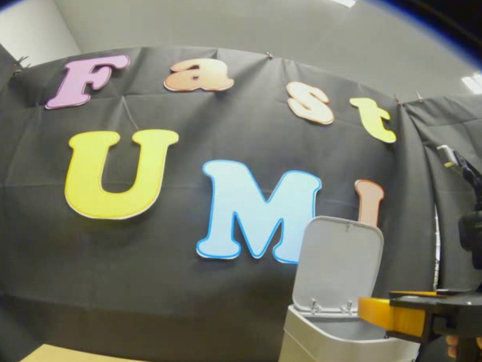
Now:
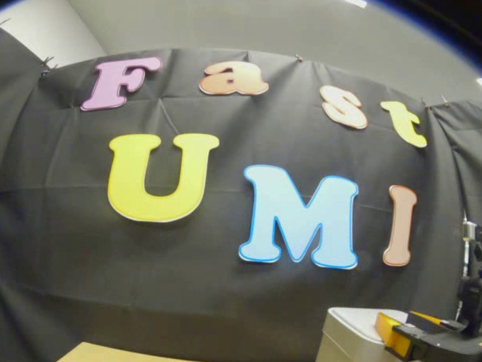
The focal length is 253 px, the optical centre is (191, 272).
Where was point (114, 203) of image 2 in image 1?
[71, 201]
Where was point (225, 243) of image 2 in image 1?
[183, 240]
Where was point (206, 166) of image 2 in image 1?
[165, 162]
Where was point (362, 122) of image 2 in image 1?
[329, 117]
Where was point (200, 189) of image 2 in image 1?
[157, 185]
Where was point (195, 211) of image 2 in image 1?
[151, 208]
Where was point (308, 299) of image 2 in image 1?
[269, 297]
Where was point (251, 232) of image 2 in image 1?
[209, 228]
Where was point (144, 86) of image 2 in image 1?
[109, 84]
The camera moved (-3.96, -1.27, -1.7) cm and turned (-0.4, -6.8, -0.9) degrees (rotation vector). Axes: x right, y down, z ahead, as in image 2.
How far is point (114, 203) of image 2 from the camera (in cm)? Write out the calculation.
Match in image 1: (71, 201)
Lens distortion: too large to triangulate
Depth by eye ≈ 74.8 cm
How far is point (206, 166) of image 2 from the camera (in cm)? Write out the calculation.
Match in image 1: (165, 162)
Lens distortion: too large to triangulate
Depth by eye ≈ 71.9 cm
